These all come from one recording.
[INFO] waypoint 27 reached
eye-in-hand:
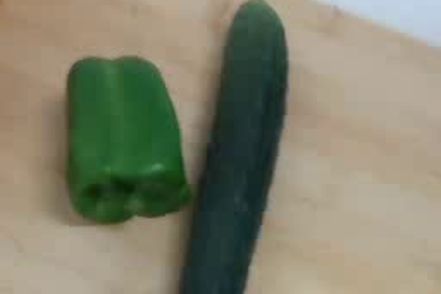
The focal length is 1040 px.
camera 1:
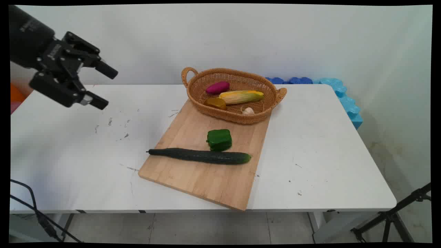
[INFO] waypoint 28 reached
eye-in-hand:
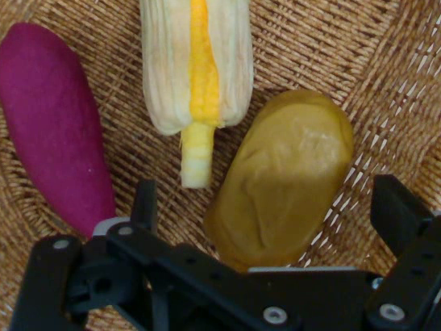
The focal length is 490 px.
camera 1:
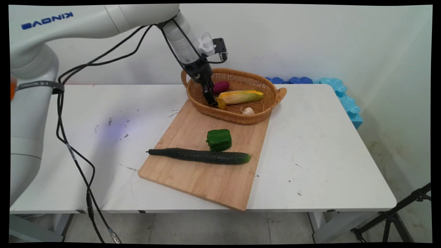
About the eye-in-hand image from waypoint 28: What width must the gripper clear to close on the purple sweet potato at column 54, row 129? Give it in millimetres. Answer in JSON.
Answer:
{"value_mm": 43}
